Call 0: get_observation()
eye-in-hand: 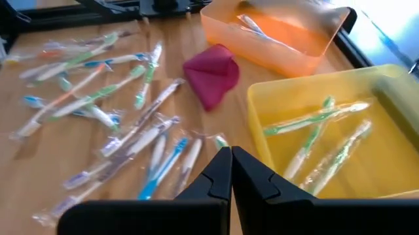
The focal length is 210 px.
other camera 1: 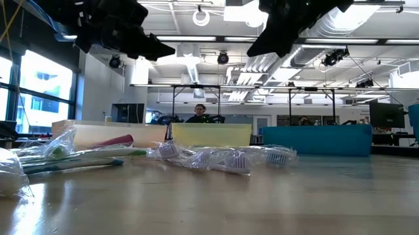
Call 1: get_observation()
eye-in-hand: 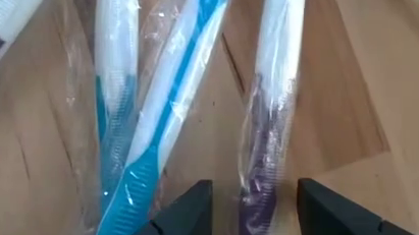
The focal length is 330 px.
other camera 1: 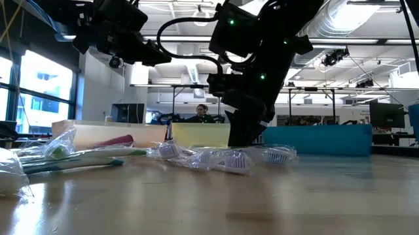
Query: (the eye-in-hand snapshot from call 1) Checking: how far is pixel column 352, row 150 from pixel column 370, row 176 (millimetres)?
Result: roughly 11 millimeters
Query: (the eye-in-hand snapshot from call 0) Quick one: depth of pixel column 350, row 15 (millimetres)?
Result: roughly 471 millimeters
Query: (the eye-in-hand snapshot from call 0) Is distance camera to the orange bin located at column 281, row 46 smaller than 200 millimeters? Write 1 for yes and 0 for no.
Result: 0
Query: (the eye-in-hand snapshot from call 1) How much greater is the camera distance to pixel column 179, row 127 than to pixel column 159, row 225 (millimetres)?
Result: roughly 34 millimeters
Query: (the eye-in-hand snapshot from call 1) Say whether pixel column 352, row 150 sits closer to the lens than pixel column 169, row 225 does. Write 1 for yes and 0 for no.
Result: 0
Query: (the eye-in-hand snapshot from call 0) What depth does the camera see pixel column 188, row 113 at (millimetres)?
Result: roughly 368 millimeters
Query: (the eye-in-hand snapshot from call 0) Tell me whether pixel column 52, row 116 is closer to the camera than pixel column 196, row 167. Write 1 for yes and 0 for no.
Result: 0
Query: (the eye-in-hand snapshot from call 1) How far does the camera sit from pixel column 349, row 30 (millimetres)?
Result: roughly 113 millimeters
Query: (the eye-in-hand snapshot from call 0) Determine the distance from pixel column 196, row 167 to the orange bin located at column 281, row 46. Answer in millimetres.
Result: roughly 253 millimeters
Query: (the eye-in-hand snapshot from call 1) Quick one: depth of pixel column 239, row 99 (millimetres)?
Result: roughly 110 millimeters
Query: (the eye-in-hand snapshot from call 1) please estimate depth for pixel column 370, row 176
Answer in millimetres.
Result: roughly 106 millimeters
